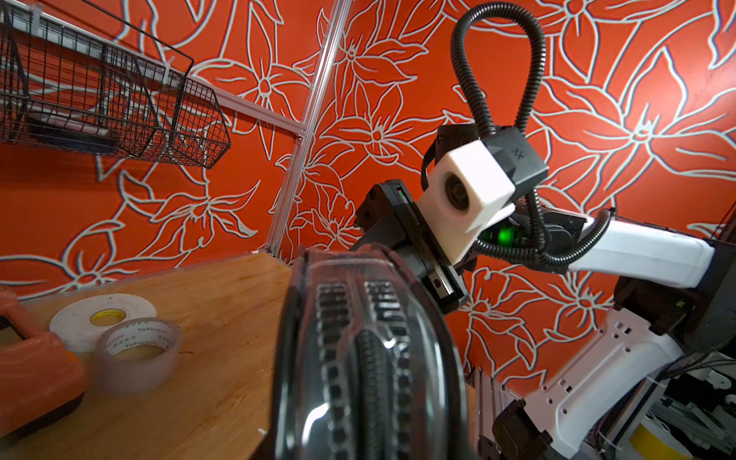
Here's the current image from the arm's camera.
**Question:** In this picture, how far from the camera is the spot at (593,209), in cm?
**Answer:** It's about 57.9cm away.

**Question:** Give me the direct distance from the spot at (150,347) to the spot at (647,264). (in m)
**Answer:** About 0.692m apart.

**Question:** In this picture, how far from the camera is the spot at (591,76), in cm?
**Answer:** About 56.7cm.

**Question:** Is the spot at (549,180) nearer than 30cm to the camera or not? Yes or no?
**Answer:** No.

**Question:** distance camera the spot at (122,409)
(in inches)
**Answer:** Depth: 12.9in.

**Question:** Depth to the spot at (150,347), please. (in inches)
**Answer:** Looks like 16.3in.

